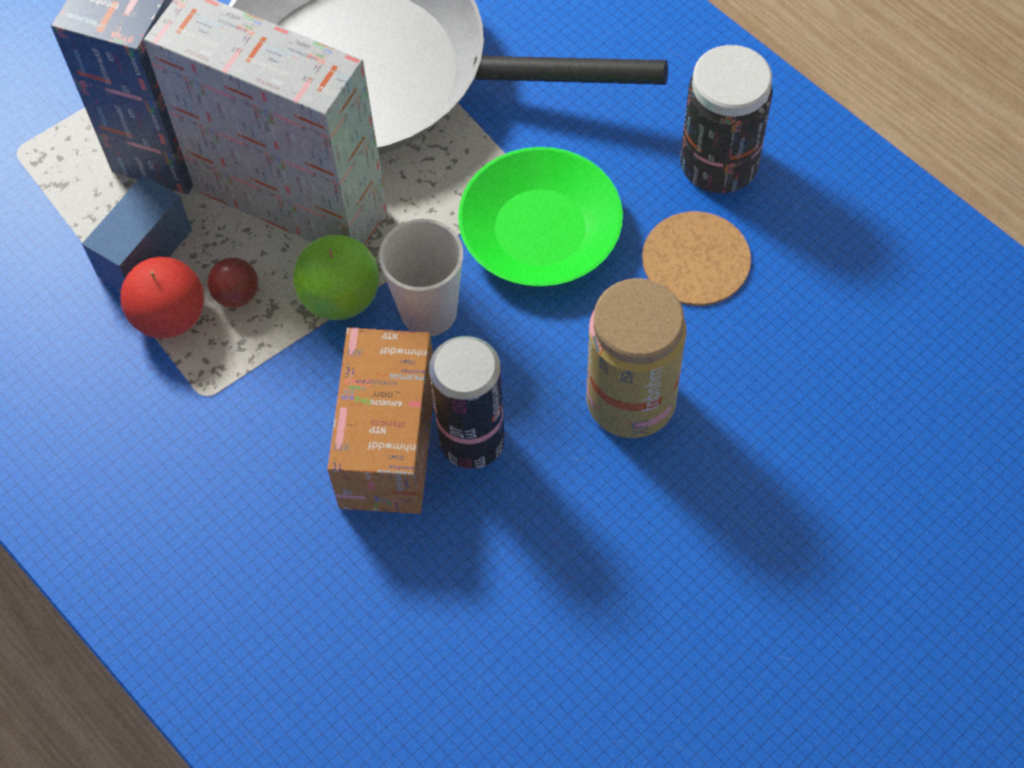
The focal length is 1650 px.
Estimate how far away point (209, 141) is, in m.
1.364
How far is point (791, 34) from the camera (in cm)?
237.0
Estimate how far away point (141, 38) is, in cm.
128.2
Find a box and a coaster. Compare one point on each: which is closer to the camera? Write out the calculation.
Box: at (382, 421), depth ≈ 126.8 cm
Coaster: at (697, 257), depth ≈ 141.4 cm
Depths: 126.8 < 141.4
Closer to the camera: box
